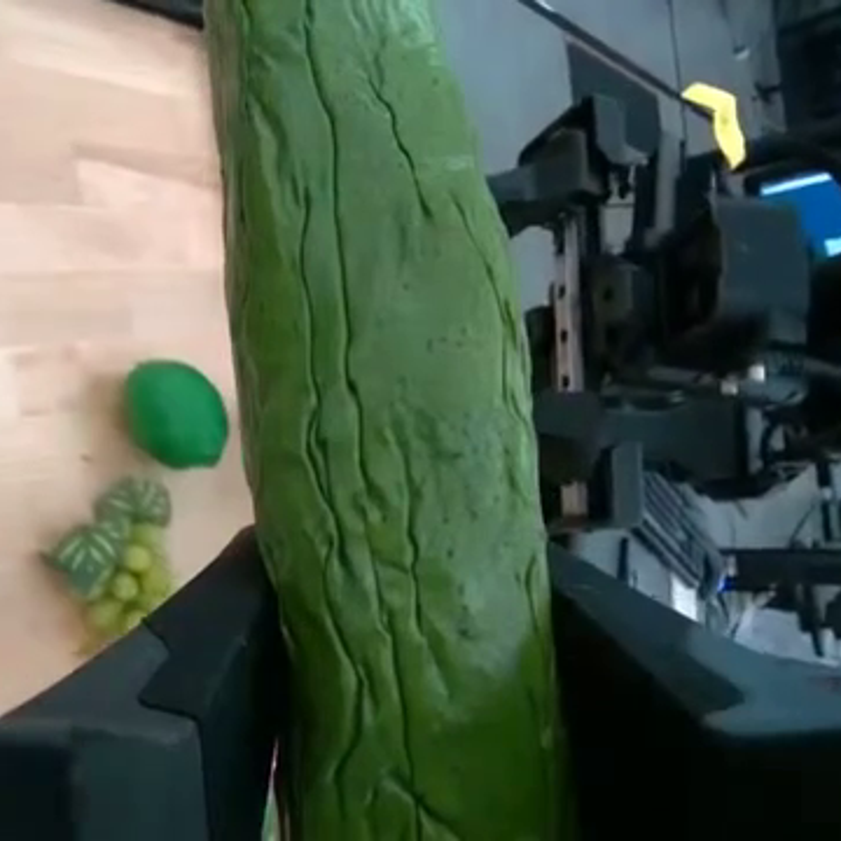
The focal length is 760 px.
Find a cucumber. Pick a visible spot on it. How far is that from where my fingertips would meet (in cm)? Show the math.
Where the fingertips would meet: at (391, 560), depth ≈ 11.0 cm
Cucumber: at (379, 358), depth ≈ 8.3 cm
Forward = object depth - fingertip depth = 8.3 - 11.0 = -2.7 cm
Right of the fingertips ≈ -0.4 cm
Down from the fingertips ≈ -2.7 cm
Distance = sqrt(forward^2 + right^2 + down^2) = sqrt((-2.7)^2 + (-0.4)^2 + (-2.7)^2) = 3.8 cm
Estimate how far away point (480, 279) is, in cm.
8.6
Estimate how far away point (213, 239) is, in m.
0.632
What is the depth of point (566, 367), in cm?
31.1
